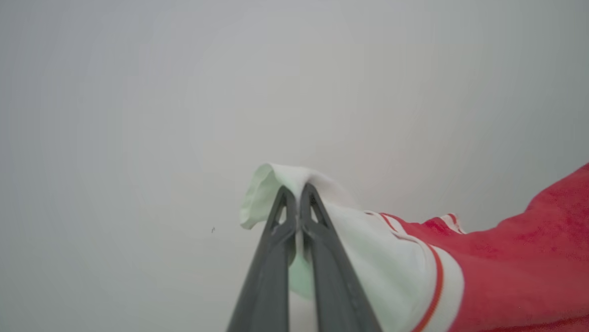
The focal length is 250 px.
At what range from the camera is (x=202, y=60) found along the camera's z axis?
348 mm

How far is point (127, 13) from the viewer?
0.34 m

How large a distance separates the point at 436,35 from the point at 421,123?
6.25 inches

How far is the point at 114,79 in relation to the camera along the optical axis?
0.34 meters

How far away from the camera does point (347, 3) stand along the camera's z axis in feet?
1.32

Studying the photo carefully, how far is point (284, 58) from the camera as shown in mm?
358

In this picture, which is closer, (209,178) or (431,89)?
(209,178)

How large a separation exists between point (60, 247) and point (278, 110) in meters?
0.40

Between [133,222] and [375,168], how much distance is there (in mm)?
387

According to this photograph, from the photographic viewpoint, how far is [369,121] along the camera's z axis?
389 millimetres

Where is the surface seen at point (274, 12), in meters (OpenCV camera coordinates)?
(-0.029, -0.228, 0.368)

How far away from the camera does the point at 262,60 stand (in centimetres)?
35.6

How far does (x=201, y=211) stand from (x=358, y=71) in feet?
1.05

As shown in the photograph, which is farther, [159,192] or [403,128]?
[403,128]

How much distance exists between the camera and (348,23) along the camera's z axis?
0.40m

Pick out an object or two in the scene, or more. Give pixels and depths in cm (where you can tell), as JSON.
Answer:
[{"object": "red cloth", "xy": [541, 271]}, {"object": "pale wall", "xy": [229, 80], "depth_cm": 35.3}]

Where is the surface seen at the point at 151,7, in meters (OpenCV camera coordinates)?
(-0.203, -0.225, 0.347)
